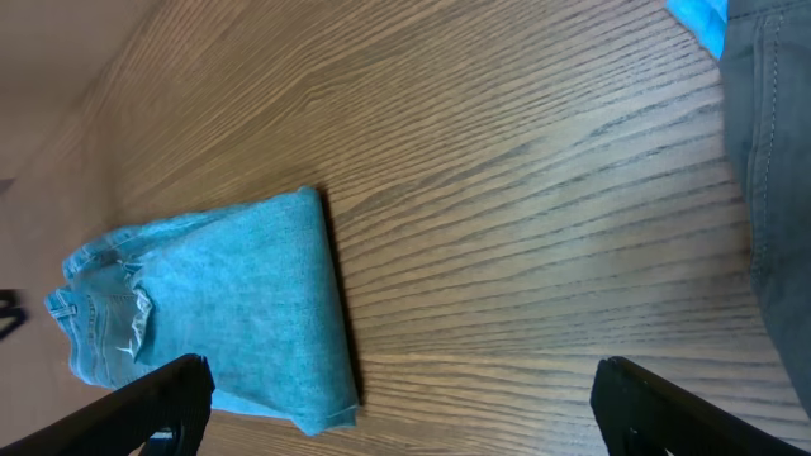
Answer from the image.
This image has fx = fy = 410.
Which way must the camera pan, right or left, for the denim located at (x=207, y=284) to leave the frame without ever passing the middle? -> right
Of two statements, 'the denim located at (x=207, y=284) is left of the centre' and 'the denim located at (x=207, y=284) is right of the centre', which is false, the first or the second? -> the second
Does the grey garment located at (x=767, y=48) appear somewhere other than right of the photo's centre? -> no
